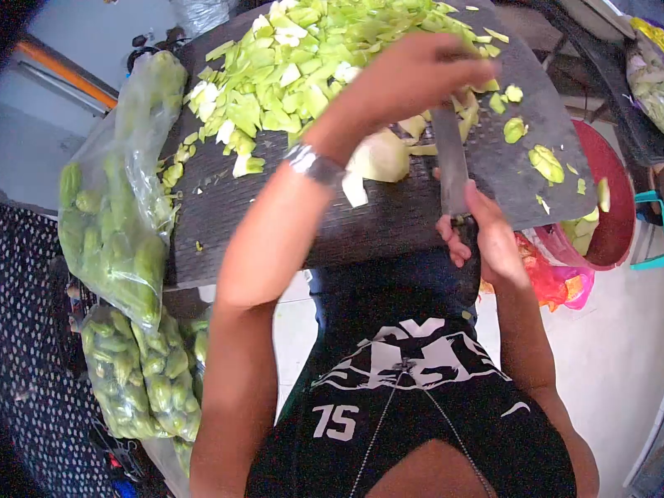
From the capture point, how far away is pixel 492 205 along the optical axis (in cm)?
26.3

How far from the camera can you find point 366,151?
33.7 centimetres

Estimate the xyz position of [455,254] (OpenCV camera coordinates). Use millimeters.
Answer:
(155, 7, 296)

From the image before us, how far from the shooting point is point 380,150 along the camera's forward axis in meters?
0.326

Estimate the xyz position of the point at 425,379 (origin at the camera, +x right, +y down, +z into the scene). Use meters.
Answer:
(0.102, 0.148, 0.249)

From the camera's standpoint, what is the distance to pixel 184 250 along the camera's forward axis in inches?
16.60

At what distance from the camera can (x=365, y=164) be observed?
0.340 m

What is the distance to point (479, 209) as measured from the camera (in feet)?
0.849

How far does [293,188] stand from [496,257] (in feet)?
0.738

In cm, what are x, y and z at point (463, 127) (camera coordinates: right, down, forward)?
(20.2, -19.1, 33.0)

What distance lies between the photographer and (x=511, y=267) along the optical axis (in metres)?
0.238

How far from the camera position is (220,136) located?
41.0 cm

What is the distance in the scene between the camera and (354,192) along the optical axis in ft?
1.163
